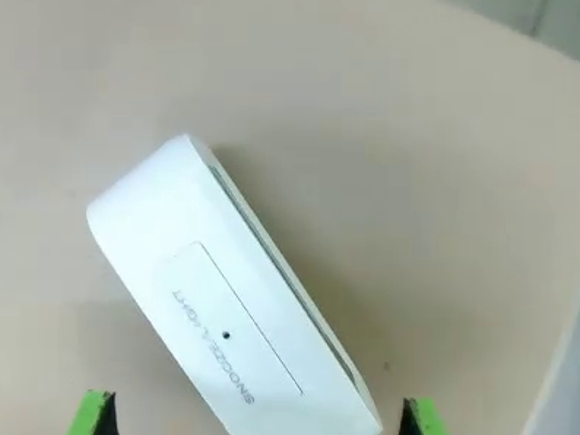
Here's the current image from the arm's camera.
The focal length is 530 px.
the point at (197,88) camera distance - 240 mm.
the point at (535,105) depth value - 246 mm.
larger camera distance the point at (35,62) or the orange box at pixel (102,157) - Not in this picture.
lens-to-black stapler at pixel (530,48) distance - Can't see any black stapler.
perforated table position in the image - Not in frame.
